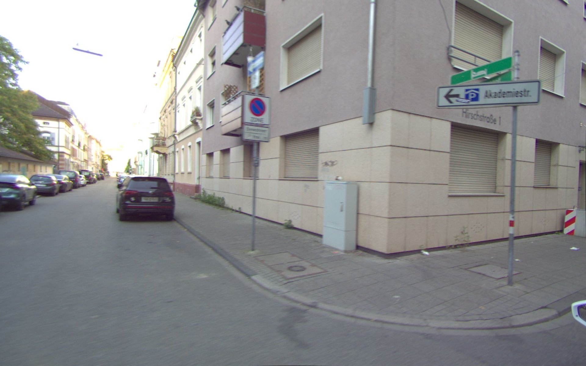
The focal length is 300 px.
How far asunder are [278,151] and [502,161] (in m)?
6.28

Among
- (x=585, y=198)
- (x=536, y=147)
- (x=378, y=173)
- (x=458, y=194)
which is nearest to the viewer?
(x=378, y=173)

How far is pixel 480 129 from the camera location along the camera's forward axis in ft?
25.3

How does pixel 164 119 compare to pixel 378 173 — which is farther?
pixel 164 119

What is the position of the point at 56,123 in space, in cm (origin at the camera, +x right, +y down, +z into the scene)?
(-3679, -910, 4627)

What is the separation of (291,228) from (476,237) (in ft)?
15.6

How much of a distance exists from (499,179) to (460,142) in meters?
1.81

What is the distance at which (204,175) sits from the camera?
694 inches

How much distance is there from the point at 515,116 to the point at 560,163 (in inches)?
132

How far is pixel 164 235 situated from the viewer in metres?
7.94

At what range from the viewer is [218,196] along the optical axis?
14.8m

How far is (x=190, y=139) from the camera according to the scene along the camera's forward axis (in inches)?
842

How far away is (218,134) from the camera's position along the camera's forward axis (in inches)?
592

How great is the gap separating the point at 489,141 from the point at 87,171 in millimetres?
54276

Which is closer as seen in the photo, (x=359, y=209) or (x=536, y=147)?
(x=359, y=209)

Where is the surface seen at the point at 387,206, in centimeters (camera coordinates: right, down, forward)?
(177, 40, 579)

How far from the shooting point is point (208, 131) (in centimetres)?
1670

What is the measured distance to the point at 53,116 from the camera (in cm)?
4603

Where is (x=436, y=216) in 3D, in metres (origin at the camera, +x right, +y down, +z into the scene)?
(3.08, 0.64, 6.54)

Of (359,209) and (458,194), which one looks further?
(458,194)

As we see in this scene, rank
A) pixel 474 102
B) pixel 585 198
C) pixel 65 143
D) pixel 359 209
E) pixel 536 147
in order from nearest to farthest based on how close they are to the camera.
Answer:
pixel 474 102 < pixel 359 209 < pixel 536 147 < pixel 585 198 < pixel 65 143

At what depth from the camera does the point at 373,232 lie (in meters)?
6.01

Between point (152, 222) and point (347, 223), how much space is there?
706cm
